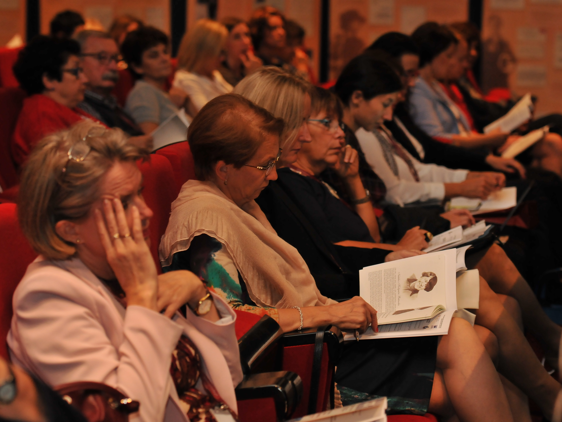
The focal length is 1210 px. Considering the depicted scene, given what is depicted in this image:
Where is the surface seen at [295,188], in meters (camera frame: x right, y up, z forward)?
(0.05, 0.08, 4.16)

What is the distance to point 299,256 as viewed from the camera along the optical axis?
3.55 m

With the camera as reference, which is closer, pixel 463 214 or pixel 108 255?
pixel 108 255

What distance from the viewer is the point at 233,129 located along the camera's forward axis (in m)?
3.22

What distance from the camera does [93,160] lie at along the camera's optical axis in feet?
7.60

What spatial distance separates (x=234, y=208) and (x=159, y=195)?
26 centimetres

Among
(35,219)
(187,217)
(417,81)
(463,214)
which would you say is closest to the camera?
(35,219)

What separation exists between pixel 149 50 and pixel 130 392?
18.8 feet

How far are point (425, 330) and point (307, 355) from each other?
33 centimetres

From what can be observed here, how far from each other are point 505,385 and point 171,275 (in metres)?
1.39

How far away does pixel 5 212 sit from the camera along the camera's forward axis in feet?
8.26

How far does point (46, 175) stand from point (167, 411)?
513 millimetres

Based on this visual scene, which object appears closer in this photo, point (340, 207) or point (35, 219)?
point (35, 219)

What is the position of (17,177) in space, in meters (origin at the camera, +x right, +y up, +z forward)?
(-1.13, 0.14, 5.20)

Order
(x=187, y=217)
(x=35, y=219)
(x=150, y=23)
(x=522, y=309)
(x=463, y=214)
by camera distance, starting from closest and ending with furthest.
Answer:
(x=35, y=219)
(x=187, y=217)
(x=522, y=309)
(x=463, y=214)
(x=150, y=23)

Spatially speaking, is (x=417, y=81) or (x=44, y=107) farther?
(x=417, y=81)

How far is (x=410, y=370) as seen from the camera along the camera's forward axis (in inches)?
124

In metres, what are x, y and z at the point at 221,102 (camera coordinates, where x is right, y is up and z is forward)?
(-0.16, 0.29, 3.28)

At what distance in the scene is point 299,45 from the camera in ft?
36.7

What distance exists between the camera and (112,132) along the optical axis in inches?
96.6

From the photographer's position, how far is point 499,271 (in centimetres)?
443

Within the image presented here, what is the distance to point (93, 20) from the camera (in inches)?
347

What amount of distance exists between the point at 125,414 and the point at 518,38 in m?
11.1
